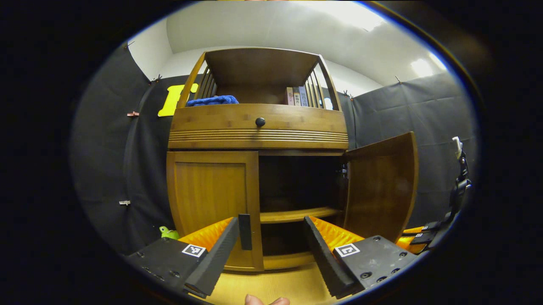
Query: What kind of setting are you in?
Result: An indoor area enclosed by dark curtains
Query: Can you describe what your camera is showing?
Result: A wooden cabinet with one lower door open stands in front of two gripper fingers, with a blue cloth and some book-like items on its upper shelf and dark curtains around it.
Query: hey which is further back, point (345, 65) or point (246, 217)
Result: point (345, 65)
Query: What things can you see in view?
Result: Wooden cabinet, blue cloth, books, gripper fingers, dark curtains
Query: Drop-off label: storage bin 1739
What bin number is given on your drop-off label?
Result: 1739
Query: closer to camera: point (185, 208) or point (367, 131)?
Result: point (185, 208)
